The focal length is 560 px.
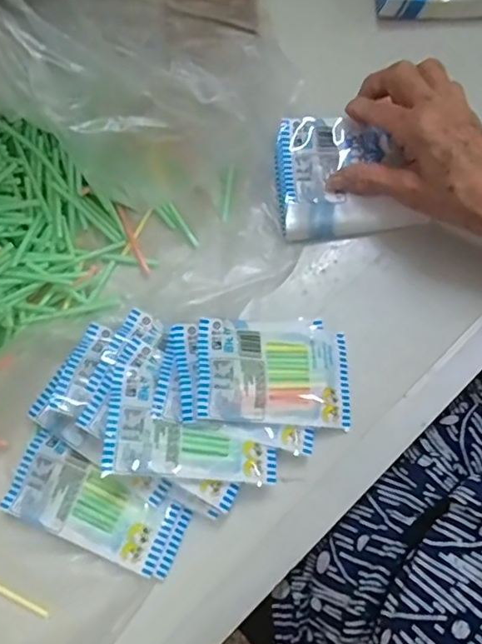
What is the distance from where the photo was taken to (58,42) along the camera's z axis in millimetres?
308

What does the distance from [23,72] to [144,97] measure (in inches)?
2.61

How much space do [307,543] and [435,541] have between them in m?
0.083

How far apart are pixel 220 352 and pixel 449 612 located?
0.184 meters

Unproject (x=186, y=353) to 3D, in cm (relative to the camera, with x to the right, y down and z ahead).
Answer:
(-3.5, 2.0, 36.1)

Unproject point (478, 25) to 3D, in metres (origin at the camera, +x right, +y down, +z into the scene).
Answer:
(0.199, -0.248, 0.454)

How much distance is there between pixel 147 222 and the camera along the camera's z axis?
41.3cm

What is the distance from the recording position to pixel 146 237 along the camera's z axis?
41.5cm

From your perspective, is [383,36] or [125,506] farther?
[383,36]

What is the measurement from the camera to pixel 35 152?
388mm

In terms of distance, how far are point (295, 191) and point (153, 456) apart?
0.656ft

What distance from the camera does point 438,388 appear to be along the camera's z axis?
14.59 inches

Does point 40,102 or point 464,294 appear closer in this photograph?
point 40,102

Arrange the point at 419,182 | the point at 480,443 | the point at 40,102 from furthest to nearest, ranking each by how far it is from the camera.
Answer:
the point at 480,443 → the point at 419,182 → the point at 40,102

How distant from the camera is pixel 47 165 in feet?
1.286

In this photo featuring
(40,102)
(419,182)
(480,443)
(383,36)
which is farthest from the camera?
(383,36)

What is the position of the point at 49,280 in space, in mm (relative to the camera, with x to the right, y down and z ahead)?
(-131, -29, 389)

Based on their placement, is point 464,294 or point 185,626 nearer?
point 185,626

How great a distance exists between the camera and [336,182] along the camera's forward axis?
390 millimetres

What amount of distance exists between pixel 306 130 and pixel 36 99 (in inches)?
7.19

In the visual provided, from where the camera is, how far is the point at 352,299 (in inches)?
16.05

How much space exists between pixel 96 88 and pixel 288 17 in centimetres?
29.0

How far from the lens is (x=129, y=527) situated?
356 millimetres
